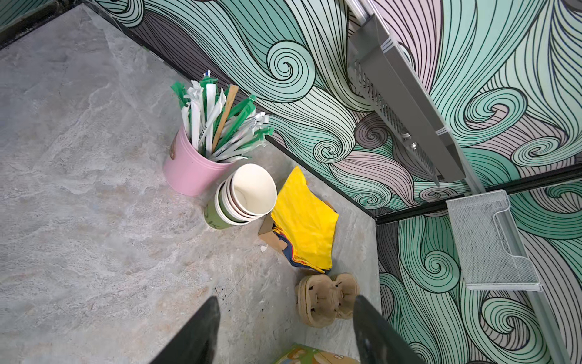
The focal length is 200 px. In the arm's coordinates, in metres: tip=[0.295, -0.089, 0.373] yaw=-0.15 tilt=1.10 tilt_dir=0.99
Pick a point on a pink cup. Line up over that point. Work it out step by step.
Pink cup: pixel (191, 172)
Where the gripper would land: (150, 300)
Error right in the image ≈ -0.003 m
Error up in the image ≈ 0.189 m
Image right, in the arm's axes = (cos(yaw), sin(yaw)) = (cos(-0.15), sin(-0.15)) = (0.989, -0.149)
Image up, in the arm's axes = (-sin(yaw), cos(yaw)) = (0.149, 0.989)
Move = error right × image right + error up × image up = -0.003 × (0.989, -0.149) + 0.189 × (0.149, 0.989) = (0.025, 0.187) m
Target = tip + move = (0.295, -0.089) + (0.025, 0.187) = (0.320, 0.098) m
Length of the move = √(0.025² + 0.187²) = 0.189 m
Lined up before the move (within 0.02 m)? 0.189 ≥ 0.02, so no
